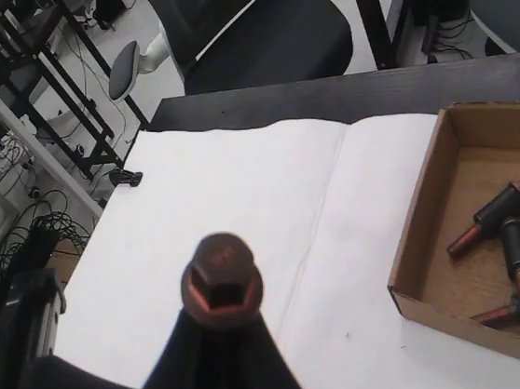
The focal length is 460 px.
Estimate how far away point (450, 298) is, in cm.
34.7
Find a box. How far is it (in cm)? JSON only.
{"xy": [473, 154], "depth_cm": 39.8}
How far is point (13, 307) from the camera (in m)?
0.160
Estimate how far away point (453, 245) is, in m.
0.362
